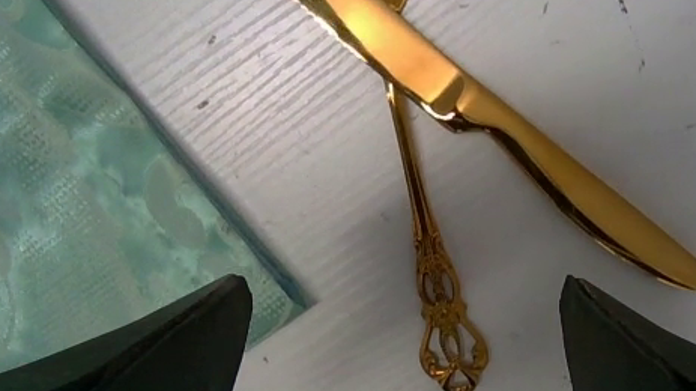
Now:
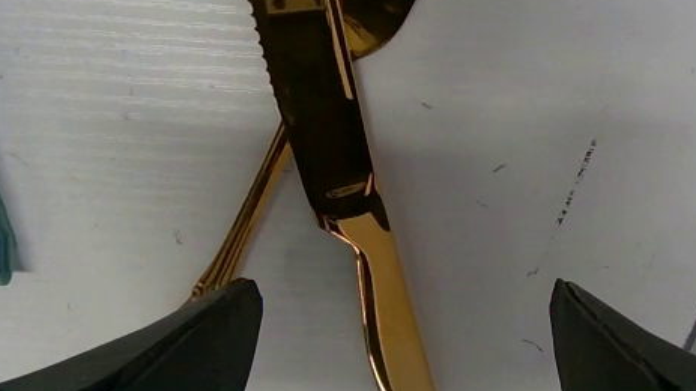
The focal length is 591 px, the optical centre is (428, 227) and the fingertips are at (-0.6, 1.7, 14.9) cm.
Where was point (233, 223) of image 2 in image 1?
[405, 178]
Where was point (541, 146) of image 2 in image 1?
out of view
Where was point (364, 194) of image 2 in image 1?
[455, 80]
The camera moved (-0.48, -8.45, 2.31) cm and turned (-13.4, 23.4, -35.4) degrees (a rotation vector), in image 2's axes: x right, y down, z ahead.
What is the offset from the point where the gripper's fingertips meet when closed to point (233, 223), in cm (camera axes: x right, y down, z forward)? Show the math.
In image 1: (405, 178)
Lens distortion: small
Corrected for the turn = (405, 178) rotated by (13.4, -23.4, 35.4) degrees = (239, -56)
Shift in y = -56 - 223 = -279 px
Pixels from centre = -56 - 227 = -283 px
Depth = (focal length * move down - pixels from centre * move ahead) / shift = (591 * (-8.45) - (-283) * 2.31) / (-279) = (-4993.95 - (-653.73)) / (-279) = -4340.22 / (-279) = 15.6 cm
Right of the camera = (x - centre x) * depth / focal length = (233 - 428) * 15.6 / 591 = -5.1 cm
Down from the camera = (y - centre y) * depth / focal length = (223 - 227) * 15.6 / 591 = -0.1 cm
From the fingertips = (right, down, depth) - fingertips = (-5.1, -0.1, 15.6) - (-0.6, 1.7, 14.9) = (-4.5, -1.8, 0.7) cm
If I closed now, would that point be between the fingertips? no
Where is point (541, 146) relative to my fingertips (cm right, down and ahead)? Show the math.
In image 1: out of view, so can't triangulate
Depth by eye: about 15.5 cm
Right of the camera = (x - centre x) * depth / focal length = (541 - 428) * 15.5 / 591 = 3.0 cm
Down from the camera = (y - centre y) * depth / focal length = (146 - 227) * 15.5 / 591 = -2.1 cm
From the fingertips = (right, down, depth) - fingertips = (3.0, -2.1, 15.5) - (-0.6, 1.7, 14.9) = (3.6, -3.8, 0.6) cm
If I closed now, would that point be between the fingertips? no
